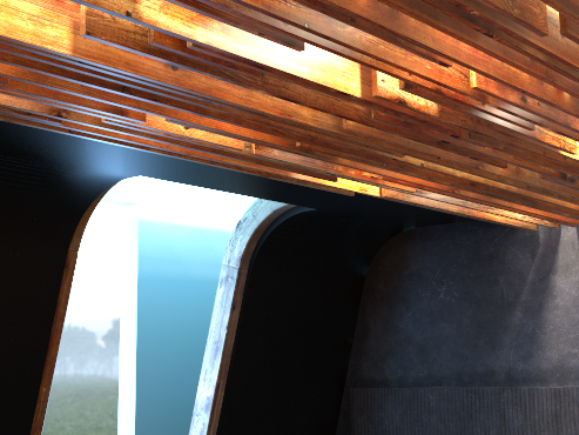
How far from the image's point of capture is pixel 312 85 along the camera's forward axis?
390 cm

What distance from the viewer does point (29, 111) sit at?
13.6 ft

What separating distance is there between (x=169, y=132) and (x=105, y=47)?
104 cm

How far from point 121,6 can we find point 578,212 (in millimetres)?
4916

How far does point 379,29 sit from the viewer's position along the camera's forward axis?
327cm

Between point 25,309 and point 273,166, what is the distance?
1.99 m

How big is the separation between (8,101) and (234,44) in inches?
44.1

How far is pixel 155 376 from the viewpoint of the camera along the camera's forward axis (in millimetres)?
8652

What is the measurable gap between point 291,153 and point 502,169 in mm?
1255

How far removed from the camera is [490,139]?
16.0 ft

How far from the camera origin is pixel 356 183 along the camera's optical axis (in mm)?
6191

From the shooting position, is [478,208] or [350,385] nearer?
[478,208]

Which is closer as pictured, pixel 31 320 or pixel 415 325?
pixel 31 320

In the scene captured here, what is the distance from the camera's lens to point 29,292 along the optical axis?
633 cm

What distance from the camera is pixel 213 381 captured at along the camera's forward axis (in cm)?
784

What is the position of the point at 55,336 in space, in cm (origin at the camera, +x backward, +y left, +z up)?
(-657, 147, -75)

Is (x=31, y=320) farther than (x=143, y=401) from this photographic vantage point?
No

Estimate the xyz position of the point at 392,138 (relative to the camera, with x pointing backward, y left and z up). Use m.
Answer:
(-4.84, -0.49, 0.38)

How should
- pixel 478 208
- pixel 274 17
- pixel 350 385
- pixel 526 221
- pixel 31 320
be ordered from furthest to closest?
pixel 350 385
pixel 526 221
pixel 478 208
pixel 31 320
pixel 274 17

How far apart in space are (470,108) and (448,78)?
431mm

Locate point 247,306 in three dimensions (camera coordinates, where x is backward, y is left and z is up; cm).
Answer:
(-791, 32, -67)

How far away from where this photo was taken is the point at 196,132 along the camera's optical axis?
471cm

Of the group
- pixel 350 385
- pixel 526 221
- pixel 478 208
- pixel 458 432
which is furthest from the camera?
pixel 350 385
